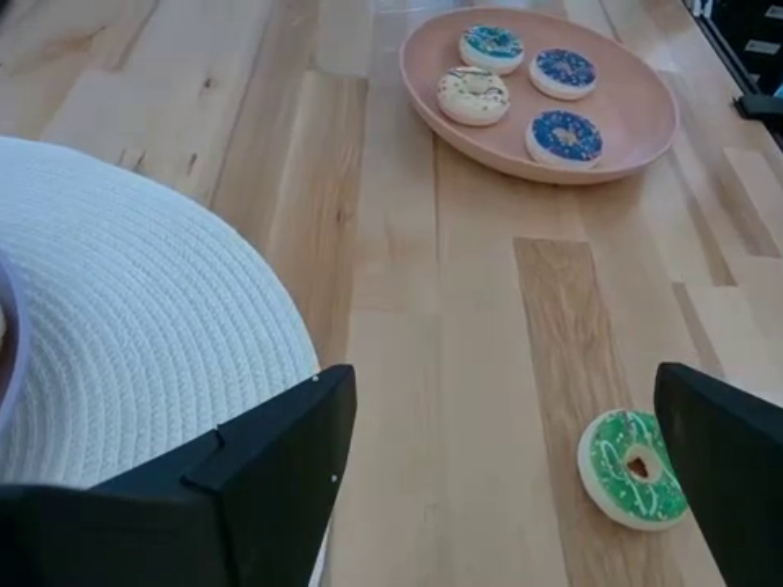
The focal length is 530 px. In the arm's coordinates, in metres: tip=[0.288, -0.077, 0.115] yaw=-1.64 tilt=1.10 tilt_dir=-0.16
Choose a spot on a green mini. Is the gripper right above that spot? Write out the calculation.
Green mini: pixel (635, 468)
Going straight down, the gripper lands at: (434, 557)
Gap right in the image ≈ 0.078 m
Gap up in the image ≈ 0.033 m
Image right, in the arm's axes = (cos(yaw), sin(yaw)) = (cos(-1.64), sin(-1.64)) = (-0.069, -0.998)
Image up, in the arm's axes = (-sin(yaw), cos(yaw)) = (0.998, -0.069)
Move = gap right × image right + gap up × image up = 0.078 × (-0.069, -0.998) + 0.033 × (0.998, -0.069) = (0.028, -0.080) m
Target = tip + move = (0.288, -0.077) + (0.028, -0.080) = (0.316, -0.157) m
Distance to move = √(0.028² + (-0.080)²) = 0.085 m
Lined up (within 0.02 m)? 0.085 ≥ 0.02, so no
